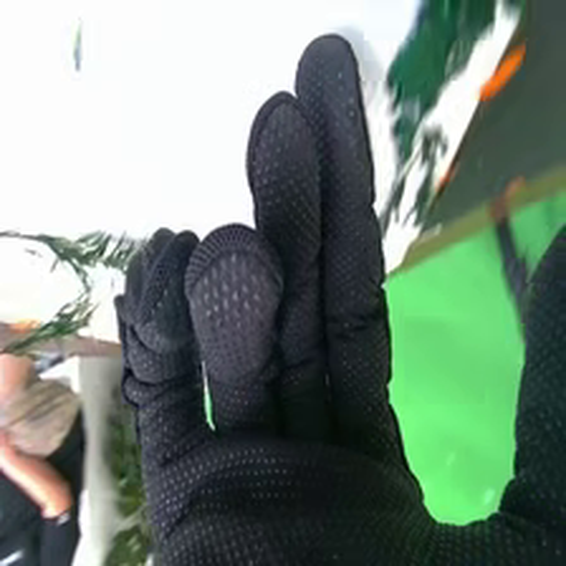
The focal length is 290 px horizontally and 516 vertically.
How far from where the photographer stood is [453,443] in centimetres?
118.4

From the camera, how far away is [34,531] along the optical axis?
1.393 metres

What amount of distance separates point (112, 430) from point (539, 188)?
10.429 feet

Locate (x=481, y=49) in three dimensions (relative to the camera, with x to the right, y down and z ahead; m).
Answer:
(0.103, -0.069, 0.149)

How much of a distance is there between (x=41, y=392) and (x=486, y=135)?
185.2cm

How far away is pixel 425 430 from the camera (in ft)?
3.949

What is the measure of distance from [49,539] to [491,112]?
1.978 metres

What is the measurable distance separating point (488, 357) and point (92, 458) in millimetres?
3004

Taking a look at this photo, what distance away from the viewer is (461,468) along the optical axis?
1171 mm

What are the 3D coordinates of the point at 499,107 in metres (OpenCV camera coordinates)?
(0.142, -0.065, 0.188)

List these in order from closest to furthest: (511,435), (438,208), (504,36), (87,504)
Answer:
(504,36) < (438,208) < (511,435) < (87,504)

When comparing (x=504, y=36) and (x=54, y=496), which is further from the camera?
(x=54, y=496)

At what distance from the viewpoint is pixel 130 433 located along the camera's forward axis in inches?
105.68

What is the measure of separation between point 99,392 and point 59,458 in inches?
50.98

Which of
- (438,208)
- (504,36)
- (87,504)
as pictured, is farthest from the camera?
(87,504)

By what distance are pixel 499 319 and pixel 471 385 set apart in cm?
19.5

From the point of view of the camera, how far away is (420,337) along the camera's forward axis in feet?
4.074

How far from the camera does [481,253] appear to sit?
1.227 meters

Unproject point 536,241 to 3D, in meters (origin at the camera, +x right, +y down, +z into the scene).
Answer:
(1.043, -0.093, 1.173)

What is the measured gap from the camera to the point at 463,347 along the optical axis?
1.211m

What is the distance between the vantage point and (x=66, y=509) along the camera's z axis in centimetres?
147.7

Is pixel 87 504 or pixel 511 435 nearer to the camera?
pixel 511 435

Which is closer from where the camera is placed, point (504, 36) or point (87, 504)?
point (504, 36)
